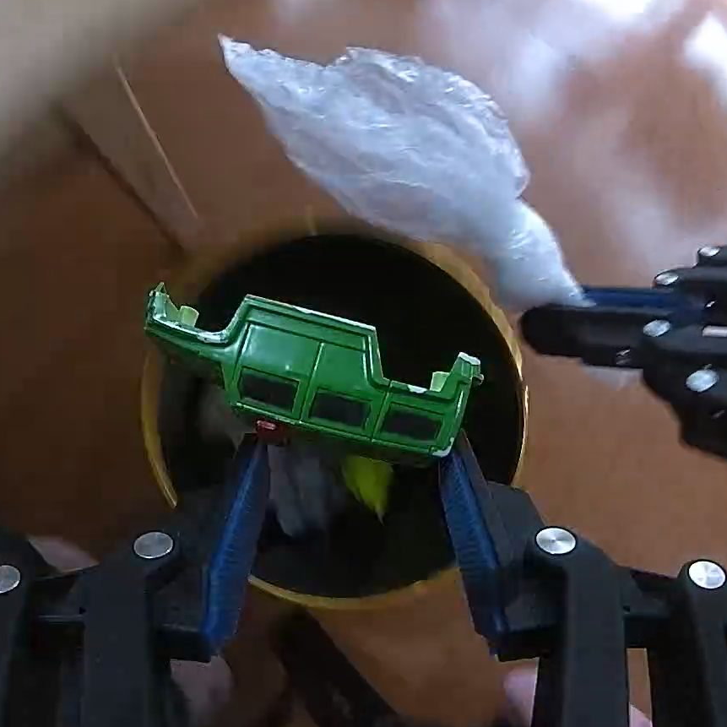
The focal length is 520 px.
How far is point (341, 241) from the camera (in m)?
0.344
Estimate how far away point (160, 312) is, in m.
0.112
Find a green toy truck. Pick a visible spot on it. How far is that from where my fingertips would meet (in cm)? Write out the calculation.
Where the fingertips would meet: pixel (347, 452), depth: about 13.1 cm
Green toy truck: pixel (301, 369), depth: about 10.6 cm
Ahead = object depth - fingertip depth = 10.6 - 13.1 = -2.5 cm
Right of the fingertips: about -0.9 cm
Down from the fingertips: about -2.4 cm
Straight-line distance = sqrt(ahead^2 + right^2 + down^2) = sqrt((-2.5)^2 + (-0.9)^2 + (-2.4)^2) = 3.6 cm
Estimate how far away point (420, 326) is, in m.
0.406
